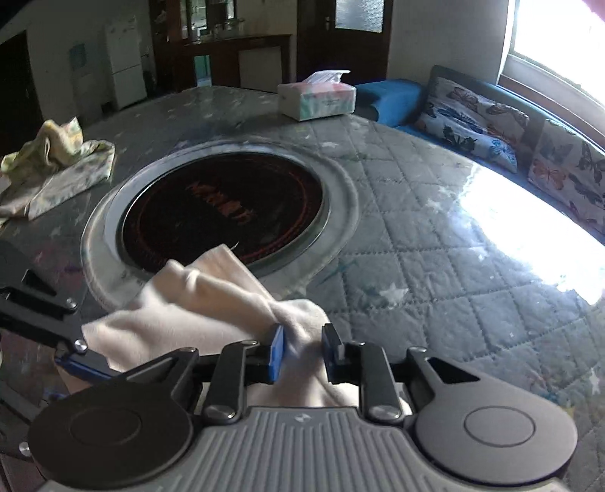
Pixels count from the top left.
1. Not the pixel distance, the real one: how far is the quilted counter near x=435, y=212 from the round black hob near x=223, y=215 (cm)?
approximately 22.6 cm
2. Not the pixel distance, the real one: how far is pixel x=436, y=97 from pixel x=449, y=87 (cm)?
approximately 11.4 cm
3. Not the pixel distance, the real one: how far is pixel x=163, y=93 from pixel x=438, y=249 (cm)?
approximately 457.1 cm
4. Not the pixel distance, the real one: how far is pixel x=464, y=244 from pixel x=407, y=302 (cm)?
approximately 10.4 cm
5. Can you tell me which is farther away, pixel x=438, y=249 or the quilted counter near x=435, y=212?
the quilted counter near x=435, y=212
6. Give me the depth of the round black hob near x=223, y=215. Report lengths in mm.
approximately 274 mm
